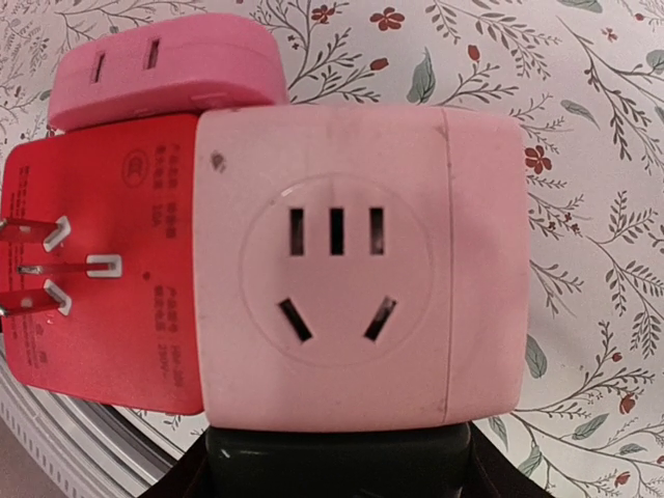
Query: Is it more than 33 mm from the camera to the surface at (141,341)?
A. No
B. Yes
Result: B.
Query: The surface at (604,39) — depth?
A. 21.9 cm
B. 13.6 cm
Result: B.
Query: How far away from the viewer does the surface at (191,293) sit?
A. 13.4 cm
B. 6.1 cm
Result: B.
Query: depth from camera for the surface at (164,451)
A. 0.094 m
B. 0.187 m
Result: B.
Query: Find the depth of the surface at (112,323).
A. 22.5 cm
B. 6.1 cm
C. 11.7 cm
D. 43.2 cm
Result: B.
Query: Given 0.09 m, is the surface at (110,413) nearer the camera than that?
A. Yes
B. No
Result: B.
